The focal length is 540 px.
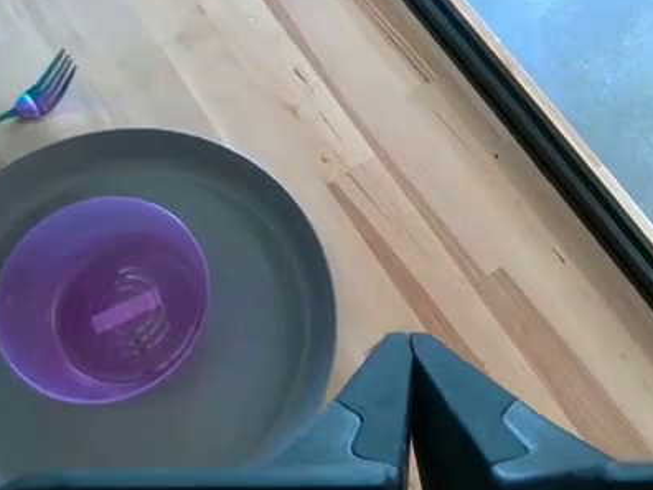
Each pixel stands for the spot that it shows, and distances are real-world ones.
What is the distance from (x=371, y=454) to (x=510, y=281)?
332 millimetres

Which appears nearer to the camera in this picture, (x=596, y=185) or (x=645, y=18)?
(x=596, y=185)

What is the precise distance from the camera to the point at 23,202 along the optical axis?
0.369 metres

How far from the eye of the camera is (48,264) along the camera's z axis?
1.166 feet

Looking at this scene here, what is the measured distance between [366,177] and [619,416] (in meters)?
0.237

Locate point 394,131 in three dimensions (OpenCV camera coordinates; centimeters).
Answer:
(5.2, -8.5, 40.3)

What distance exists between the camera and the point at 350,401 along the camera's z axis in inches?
2.91

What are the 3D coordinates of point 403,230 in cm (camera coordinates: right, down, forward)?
(5.5, -1.0, 37.8)

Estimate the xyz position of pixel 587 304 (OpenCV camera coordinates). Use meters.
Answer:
(0.184, 0.042, 0.364)

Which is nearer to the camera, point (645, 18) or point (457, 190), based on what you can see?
point (457, 190)

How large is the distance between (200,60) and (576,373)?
355mm

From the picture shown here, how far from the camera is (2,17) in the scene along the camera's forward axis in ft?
1.390

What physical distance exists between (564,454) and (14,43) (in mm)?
475

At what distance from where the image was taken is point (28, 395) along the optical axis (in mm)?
336

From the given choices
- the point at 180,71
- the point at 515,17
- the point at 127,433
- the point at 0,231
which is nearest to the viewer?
the point at 127,433

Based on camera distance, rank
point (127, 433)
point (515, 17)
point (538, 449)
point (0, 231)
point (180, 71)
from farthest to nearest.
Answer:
point (515, 17) > point (180, 71) > point (0, 231) > point (127, 433) > point (538, 449)

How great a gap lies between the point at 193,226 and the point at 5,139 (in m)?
0.148

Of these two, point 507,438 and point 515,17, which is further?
point 515,17

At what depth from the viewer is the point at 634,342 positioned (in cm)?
35.6

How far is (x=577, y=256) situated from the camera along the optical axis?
375 millimetres

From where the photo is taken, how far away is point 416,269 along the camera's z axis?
1.211 feet

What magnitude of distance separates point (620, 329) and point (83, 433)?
0.359m

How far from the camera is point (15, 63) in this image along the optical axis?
1.350 feet
